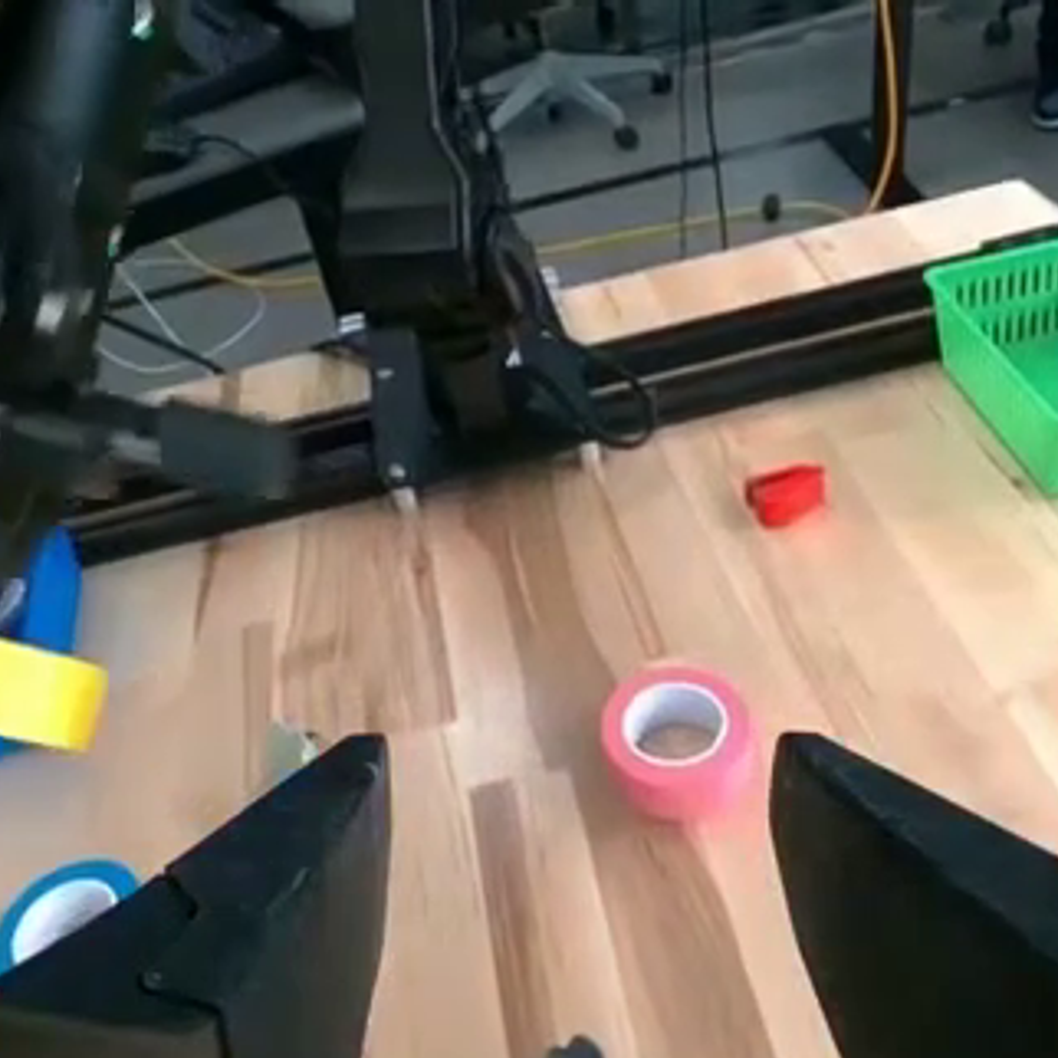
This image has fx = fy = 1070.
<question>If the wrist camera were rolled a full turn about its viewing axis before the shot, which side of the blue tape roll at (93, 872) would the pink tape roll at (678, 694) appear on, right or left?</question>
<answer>Right.</answer>
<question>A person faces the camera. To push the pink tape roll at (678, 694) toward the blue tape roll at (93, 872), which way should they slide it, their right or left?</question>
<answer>Right.</answer>
